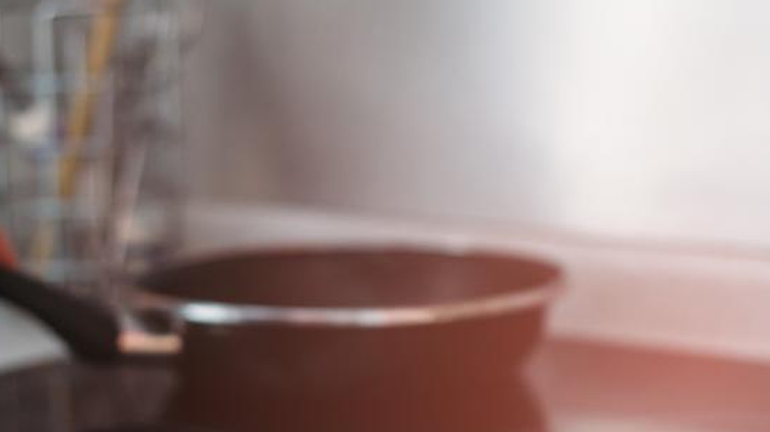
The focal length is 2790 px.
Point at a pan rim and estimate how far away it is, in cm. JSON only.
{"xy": [358, 312], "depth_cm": 141.8}
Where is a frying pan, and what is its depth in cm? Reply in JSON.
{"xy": [304, 314], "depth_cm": 141.5}
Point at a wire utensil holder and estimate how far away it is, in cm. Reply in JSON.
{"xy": [113, 143], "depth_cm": 170.5}
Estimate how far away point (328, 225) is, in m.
1.741
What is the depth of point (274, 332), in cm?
141.6
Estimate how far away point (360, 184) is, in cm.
175.1
